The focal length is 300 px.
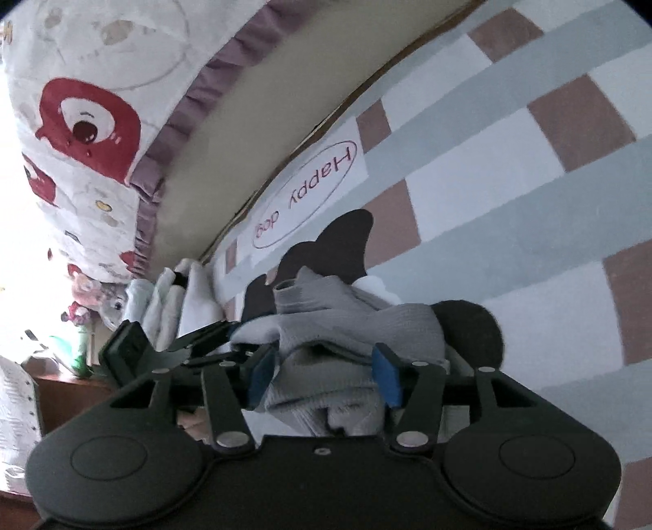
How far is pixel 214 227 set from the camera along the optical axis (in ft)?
2.156

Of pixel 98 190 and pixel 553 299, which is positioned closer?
pixel 553 299

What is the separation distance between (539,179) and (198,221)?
64.3cm

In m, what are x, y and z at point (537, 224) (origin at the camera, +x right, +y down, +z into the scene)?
(0.138, -0.040, 0.157)

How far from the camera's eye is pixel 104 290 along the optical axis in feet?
3.058

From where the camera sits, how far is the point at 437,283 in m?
0.220

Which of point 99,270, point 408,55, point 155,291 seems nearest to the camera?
point 408,55

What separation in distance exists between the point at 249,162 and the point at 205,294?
0.329m

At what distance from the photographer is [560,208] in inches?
5.66

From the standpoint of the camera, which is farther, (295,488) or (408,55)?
(408,55)

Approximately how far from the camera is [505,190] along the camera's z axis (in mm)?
177

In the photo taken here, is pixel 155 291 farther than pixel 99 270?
No

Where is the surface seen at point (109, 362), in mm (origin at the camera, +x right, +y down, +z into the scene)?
(-175, 63, 201)

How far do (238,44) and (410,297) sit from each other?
13.08 inches

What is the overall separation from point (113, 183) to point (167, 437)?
620mm

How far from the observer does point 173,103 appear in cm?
33.0

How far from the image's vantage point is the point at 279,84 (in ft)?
1.068

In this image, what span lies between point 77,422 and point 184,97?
0.419 m

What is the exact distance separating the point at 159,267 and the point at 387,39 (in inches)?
33.68

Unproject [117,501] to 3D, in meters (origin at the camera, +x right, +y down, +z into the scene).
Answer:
(-0.035, 0.036, 0.032)

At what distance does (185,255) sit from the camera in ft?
2.555

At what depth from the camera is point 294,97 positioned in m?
0.348

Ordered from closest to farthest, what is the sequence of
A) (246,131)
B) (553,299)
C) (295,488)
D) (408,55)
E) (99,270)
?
1. (295,488)
2. (553,299)
3. (408,55)
4. (246,131)
5. (99,270)
